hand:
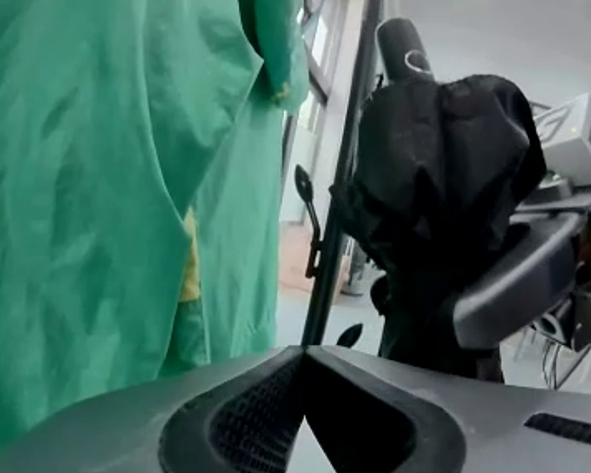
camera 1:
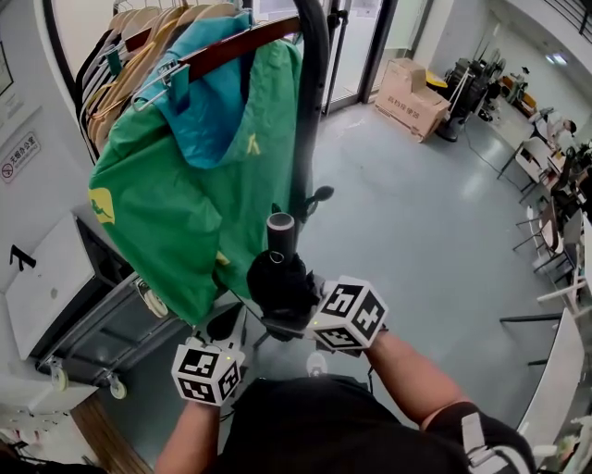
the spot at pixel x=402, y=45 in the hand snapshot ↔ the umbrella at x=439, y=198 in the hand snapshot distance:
11.8 centimetres
